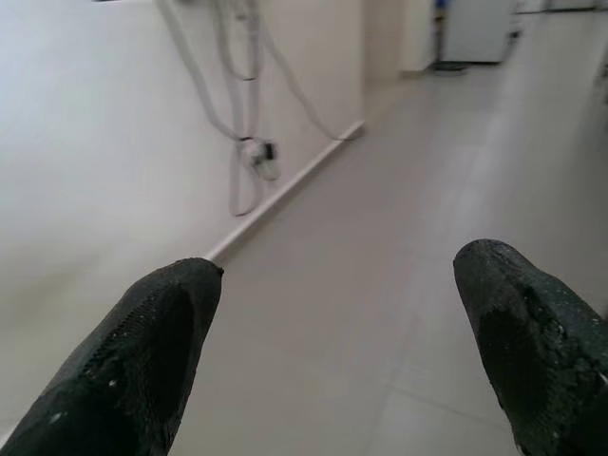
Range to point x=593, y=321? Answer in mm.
64 mm.
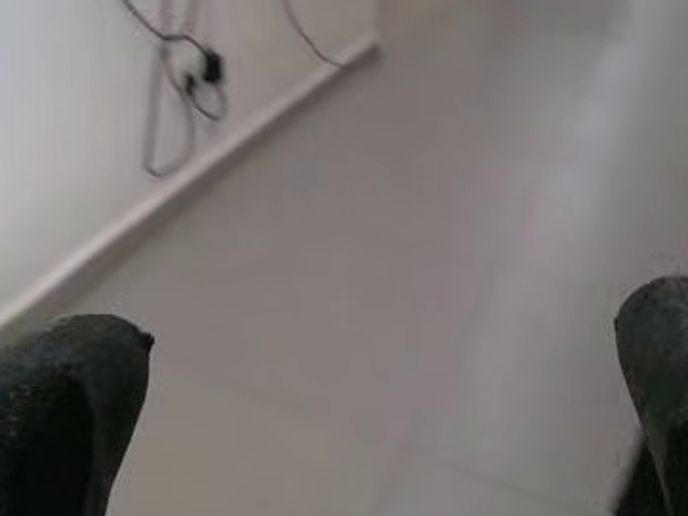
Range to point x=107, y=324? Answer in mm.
94 mm.
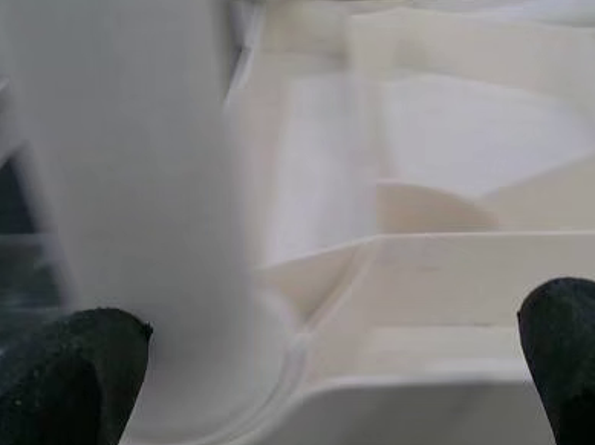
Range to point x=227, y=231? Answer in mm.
109 mm.
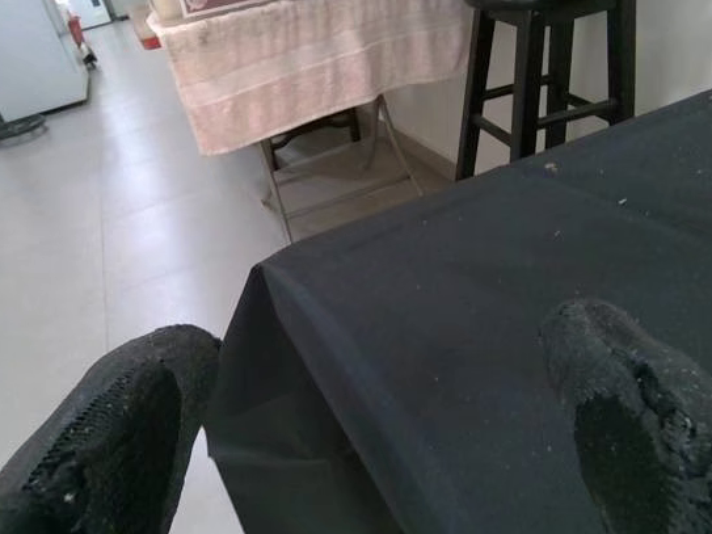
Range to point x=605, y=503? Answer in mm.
80 mm.
